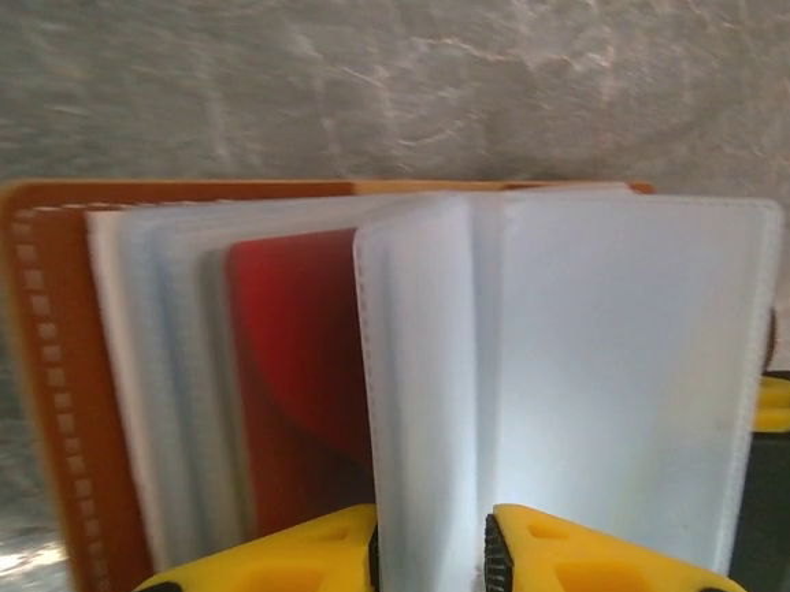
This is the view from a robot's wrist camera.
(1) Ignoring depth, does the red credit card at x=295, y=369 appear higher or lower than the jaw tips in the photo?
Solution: higher
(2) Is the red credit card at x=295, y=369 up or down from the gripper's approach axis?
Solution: up
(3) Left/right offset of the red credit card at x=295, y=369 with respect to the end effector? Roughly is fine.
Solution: 25 millimetres to the left
